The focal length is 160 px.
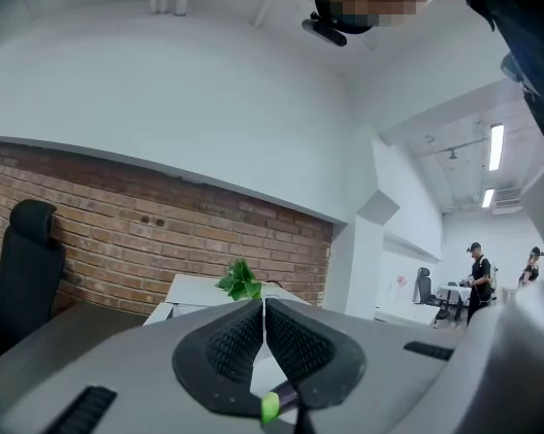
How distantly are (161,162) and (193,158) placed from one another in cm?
12.7

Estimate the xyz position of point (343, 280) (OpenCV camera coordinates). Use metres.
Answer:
(0.452, 0.399, 0.891)

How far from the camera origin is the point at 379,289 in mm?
1373

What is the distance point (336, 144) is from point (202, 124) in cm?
87.6

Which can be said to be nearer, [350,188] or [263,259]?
[263,259]

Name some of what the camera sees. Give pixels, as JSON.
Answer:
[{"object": "black chair", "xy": [28, 262]}]

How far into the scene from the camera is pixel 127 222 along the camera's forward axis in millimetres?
517

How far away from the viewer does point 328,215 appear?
88.5 centimetres

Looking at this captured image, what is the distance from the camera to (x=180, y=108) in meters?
0.556

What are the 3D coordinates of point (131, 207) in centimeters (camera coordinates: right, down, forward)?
(-60.7, -4.8, 53.1)

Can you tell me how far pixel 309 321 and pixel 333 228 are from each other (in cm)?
108.9

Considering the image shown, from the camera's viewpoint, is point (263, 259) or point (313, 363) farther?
point (263, 259)

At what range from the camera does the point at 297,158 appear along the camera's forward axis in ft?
2.711

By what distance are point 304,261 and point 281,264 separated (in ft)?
0.542

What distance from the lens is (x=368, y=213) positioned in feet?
3.207

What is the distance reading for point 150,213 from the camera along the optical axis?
0.570 metres

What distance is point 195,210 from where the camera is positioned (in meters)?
0.669
